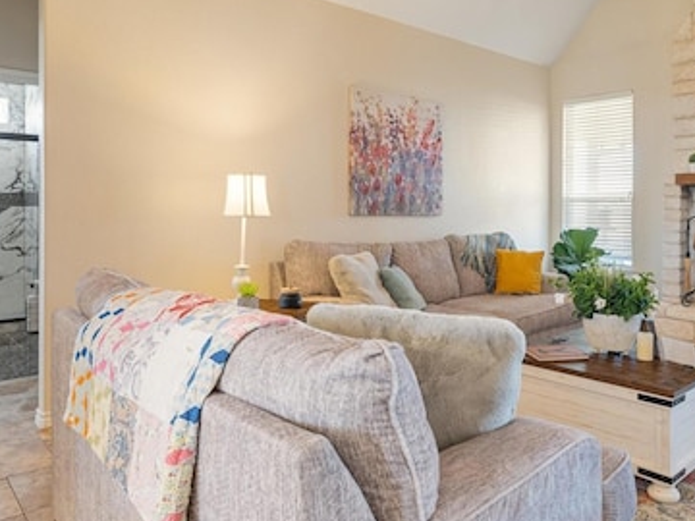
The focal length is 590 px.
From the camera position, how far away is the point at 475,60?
17.7ft

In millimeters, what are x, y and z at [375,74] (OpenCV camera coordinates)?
(240, -1540, 4711)

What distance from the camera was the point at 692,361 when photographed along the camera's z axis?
2.53 m

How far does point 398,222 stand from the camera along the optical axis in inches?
196

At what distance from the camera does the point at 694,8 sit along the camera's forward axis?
15.1 ft

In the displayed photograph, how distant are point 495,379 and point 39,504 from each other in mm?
2120

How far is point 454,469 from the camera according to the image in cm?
126

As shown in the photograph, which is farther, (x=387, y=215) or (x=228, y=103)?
(x=387, y=215)

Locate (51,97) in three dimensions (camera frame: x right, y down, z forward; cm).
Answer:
(-158, -89, 330)

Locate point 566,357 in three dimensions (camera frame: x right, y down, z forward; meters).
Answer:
(1.04, 0.46, 2.72)

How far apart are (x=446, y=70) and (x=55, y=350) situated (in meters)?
4.12

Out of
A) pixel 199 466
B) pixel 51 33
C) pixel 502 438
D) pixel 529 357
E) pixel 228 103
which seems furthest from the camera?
pixel 228 103

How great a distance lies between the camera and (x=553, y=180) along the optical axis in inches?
242

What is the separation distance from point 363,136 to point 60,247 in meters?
2.28

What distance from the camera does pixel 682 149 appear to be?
4775mm

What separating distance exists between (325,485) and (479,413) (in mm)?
599

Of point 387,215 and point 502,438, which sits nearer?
point 502,438

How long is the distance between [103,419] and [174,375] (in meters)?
0.39

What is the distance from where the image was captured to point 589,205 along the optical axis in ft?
19.1

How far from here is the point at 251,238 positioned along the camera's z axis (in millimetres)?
4163

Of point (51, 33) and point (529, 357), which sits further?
point (51, 33)

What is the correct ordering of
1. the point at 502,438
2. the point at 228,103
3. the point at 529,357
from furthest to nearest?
1. the point at 228,103
2. the point at 529,357
3. the point at 502,438

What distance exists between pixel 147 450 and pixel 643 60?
5547mm
